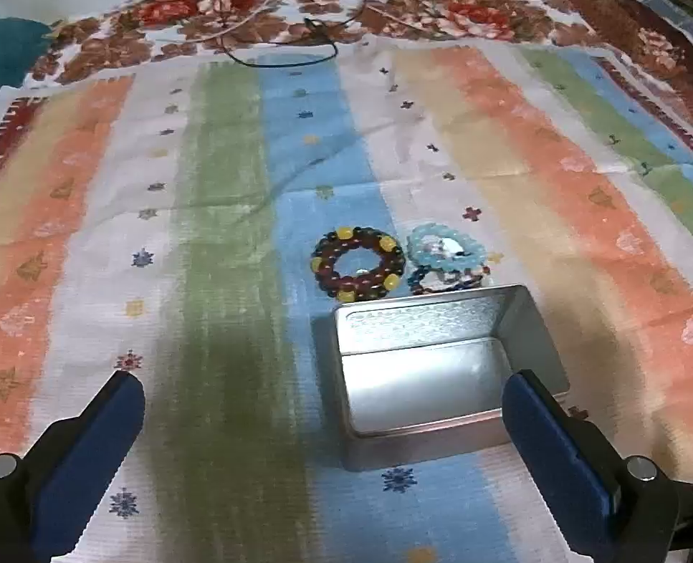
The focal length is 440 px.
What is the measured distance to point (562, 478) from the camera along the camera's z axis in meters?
0.078

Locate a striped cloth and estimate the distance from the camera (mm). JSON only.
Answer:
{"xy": [65, 225], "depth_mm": 410}

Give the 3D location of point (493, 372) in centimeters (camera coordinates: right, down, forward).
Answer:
(11.2, 7.0, 31.9)

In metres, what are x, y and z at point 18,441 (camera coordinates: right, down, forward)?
(-0.248, 0.129, 0.254)

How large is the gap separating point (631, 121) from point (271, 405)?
731mm

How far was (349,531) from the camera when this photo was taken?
0.243 metres

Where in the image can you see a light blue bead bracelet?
(441, 245)

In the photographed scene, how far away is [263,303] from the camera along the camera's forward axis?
0.361 meters

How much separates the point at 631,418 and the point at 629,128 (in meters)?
0.534

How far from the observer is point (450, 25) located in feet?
2.572

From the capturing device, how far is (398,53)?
0.690 m

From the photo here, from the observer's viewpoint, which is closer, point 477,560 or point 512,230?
point 477,560

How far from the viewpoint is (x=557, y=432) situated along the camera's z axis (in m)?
0.084

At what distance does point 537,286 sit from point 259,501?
29.3 cm

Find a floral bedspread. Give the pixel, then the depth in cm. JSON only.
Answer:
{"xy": [459, 10], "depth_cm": 80.7}

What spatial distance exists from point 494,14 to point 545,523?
96.1 cm

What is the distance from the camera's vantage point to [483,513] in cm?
24.9

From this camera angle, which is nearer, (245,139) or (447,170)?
(447,170)

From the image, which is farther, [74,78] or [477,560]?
[74,78]

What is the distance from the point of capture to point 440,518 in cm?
24.9
